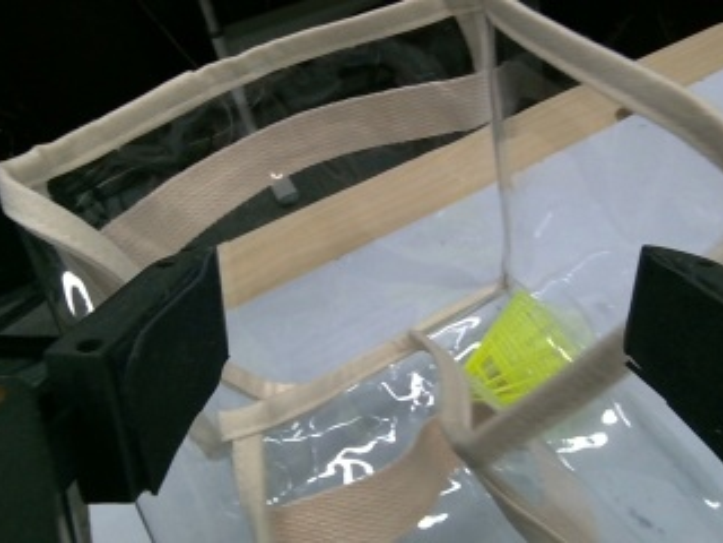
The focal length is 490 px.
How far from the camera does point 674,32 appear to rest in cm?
122.8

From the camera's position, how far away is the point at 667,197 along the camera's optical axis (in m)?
0.36

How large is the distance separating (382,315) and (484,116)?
161 mm

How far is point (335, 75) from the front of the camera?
207 mm

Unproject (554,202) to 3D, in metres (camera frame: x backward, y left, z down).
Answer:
(-0.380, -0.154, -0.055)

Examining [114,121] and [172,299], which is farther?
[114,121]

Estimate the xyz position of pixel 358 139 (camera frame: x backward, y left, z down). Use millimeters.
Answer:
(-232, 1, -62)

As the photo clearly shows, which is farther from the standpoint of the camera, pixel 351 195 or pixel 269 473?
pixel 351 195

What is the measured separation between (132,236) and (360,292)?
7.16 inches

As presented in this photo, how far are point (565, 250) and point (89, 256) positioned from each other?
0.980 feet

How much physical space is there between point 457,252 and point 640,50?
52.08 inches

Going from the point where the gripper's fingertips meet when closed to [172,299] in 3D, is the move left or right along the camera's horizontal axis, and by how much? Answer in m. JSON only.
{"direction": "left", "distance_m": 0.047}

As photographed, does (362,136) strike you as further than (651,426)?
No

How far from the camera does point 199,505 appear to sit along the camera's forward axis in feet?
0.88

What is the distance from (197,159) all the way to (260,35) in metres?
1.46

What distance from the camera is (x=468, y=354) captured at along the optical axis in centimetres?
29.7

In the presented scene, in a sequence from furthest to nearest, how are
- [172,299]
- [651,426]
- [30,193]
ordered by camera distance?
[651,426], [30,193], [172,299]

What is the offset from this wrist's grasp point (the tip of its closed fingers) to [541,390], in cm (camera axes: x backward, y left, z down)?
(-0.8, -2.7, 2.7)

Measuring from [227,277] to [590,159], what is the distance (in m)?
0.32

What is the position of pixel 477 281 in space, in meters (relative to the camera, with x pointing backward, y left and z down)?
(-0.338, -0.081, 0.007)

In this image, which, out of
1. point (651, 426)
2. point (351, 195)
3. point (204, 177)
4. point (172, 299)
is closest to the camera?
point (172, 299)

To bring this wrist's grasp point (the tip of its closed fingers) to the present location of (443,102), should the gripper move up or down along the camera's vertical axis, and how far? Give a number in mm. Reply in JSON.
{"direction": "up", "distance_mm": 75}

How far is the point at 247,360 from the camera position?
33.1 cm

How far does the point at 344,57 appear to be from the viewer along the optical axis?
19.9 centimetres

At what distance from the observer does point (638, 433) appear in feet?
0.83

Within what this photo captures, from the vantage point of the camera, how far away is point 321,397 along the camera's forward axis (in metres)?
0.29

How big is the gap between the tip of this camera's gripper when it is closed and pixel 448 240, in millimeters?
265
